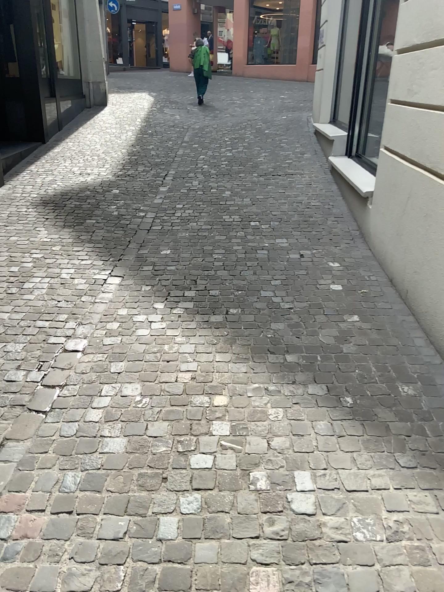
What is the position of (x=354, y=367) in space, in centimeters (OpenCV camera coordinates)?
(73, 43, 272)

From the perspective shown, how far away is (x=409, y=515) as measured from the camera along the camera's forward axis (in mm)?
1801

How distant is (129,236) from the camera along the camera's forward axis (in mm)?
4762

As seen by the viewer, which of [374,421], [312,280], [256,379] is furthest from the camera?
[312,280]

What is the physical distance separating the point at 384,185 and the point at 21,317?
9.53 ft

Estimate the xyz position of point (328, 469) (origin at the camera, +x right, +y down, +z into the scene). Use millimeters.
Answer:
(440, 737, 2014)

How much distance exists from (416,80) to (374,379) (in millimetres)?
2051

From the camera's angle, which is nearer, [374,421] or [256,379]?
[374,421]

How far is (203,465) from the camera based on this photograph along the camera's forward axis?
204cm

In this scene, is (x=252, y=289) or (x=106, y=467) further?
(x=252, y=289)

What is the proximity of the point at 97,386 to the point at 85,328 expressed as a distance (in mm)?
667

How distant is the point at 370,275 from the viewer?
12.9ft

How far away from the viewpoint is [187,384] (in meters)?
2.59

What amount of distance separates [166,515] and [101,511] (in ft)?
0.80

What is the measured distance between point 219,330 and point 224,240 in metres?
1.70

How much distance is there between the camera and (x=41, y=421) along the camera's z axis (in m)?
2.30

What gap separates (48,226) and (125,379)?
2.88m

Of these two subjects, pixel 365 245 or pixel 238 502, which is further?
pixel 365 245

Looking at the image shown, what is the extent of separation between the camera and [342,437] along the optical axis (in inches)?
86.5

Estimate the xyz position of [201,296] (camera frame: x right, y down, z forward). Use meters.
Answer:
(-0.15, 0.05, 3.59)

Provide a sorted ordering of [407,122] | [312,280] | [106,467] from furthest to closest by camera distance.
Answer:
[312,280] → [407,122] → [106,467]

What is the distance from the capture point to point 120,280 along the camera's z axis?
12.6ft

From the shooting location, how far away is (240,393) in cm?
251
